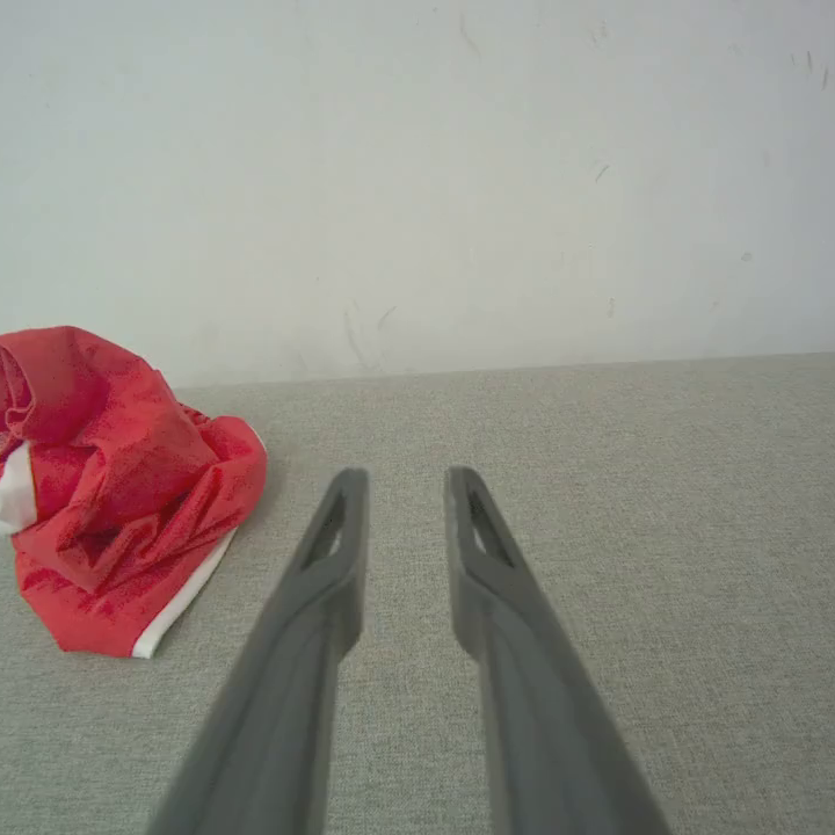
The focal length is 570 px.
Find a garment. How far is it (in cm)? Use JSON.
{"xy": [107, 493], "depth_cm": 24.4}
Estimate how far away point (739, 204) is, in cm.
51.1
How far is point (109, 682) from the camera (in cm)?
24.3
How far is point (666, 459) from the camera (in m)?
0.33
